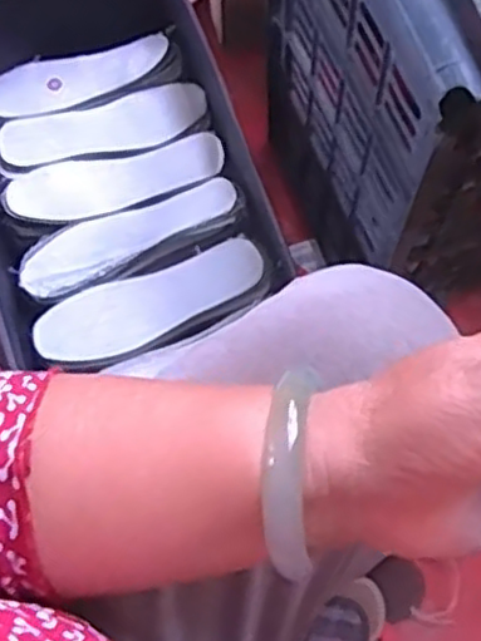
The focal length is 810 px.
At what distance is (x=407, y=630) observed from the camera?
79.6 centimetres

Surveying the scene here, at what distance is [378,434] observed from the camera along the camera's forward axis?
0.894 feet

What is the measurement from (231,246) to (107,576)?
0.50 m

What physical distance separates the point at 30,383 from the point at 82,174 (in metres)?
0.56

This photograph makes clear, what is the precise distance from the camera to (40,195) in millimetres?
833

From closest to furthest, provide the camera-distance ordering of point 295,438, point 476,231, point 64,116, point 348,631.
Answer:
point 295,438 → point 476,231 → point 348,631 → point 64,116

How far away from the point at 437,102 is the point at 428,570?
1.682 feet

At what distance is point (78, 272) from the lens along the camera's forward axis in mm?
795

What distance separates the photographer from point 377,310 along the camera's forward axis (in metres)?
0.39

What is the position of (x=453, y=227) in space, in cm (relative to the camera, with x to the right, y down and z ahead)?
(17.7, -7.8, 67.2)

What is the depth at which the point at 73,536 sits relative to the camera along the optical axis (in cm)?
29.4

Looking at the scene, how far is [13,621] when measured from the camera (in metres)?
0.28

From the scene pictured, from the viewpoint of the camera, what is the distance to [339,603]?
2.587 feet

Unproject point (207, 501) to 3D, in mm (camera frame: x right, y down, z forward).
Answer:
(-11, 62, 287)

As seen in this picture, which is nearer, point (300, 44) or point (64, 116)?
point (300, 44)

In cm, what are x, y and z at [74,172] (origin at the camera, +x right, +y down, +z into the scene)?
(-17.5, -15.8, 84.9)

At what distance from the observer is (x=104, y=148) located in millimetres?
865

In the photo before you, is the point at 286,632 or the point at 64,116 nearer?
the point at 286,632

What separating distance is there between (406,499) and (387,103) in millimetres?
357

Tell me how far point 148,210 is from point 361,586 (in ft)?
1.37

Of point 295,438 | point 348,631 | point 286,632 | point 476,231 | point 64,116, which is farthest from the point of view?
point 64,116

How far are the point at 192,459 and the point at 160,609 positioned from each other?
0.451 ft

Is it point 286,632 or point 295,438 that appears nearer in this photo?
point 295,438
